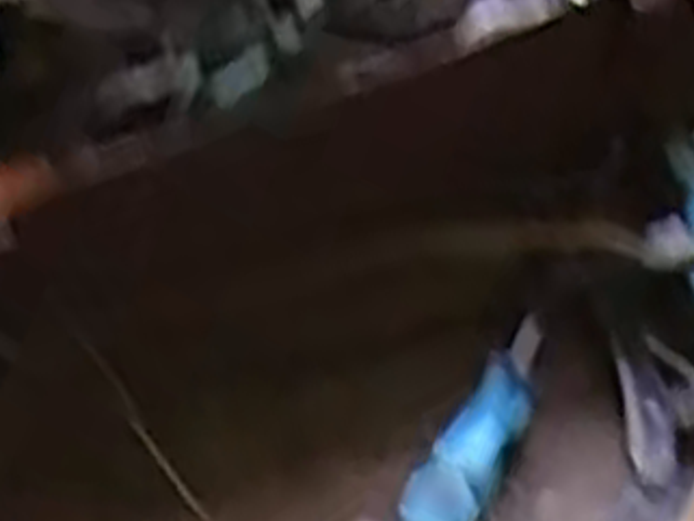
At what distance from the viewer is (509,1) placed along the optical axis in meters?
0.778

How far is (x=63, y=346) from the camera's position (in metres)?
0.715

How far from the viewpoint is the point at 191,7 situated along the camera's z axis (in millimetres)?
786

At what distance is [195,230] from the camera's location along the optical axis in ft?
2.419

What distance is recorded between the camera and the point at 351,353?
77.9 centimetres

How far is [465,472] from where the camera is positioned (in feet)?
2.409

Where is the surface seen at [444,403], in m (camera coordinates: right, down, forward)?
(0.045, 0.066, 0.792)

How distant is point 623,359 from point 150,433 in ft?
0.732

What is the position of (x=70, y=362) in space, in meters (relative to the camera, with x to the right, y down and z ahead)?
(-0.117, 0.043, 0.716)

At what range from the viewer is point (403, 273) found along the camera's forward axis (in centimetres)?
78.4

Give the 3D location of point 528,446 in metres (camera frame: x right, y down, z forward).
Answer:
(0.082, 0.085, 0.779)

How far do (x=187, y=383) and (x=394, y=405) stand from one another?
9.9 centimetres

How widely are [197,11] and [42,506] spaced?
238mm

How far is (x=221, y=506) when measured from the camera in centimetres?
76.0

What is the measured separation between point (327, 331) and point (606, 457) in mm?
139

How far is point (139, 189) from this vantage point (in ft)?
2.362
